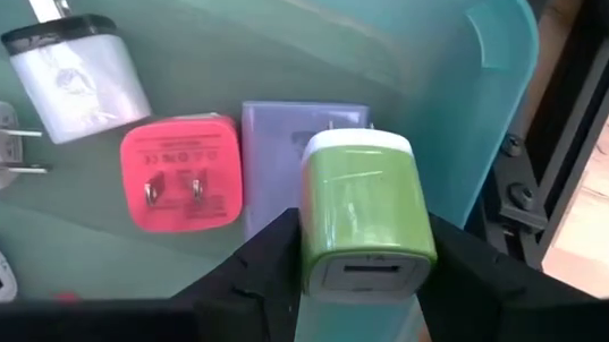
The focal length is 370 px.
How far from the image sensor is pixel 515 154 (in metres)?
0.13

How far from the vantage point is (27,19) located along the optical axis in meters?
0.13

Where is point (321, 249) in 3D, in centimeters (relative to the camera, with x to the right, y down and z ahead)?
(0.4, 1.6, 7.7)

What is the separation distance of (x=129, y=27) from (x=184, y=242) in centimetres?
8.7

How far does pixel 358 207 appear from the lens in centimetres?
8.0

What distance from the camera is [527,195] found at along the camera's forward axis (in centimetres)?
12.4

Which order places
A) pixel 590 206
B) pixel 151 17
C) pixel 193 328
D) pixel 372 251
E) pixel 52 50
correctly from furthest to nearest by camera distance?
1. pixel 590 206
2. pixel 151 17
3. pixel 52 50
4. pixel 372 251
5. pixel 193 328

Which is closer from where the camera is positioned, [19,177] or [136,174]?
[136,174]

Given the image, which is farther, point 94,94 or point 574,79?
point 574,79

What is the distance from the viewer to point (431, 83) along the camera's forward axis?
15.3 cm

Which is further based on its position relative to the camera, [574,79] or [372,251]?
[574,79]

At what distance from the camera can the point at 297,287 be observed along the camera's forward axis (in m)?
0.09

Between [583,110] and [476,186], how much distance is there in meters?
0.09

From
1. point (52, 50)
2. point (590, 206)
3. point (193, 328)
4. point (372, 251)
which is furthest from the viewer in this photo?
point (590, 206)

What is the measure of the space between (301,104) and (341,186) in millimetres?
51

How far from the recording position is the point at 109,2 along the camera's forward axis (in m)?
0.14

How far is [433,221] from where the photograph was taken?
91mm

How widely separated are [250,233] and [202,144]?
3.4 cm

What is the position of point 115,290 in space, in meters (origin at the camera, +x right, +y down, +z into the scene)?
(-0.078, 0.050, 0.159)

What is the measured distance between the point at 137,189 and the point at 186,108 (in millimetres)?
47

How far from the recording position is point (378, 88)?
15.6 centimetres

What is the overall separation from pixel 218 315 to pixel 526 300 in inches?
1.82

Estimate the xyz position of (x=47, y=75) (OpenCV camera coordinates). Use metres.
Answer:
(-0.075, -0.028, 0.111)
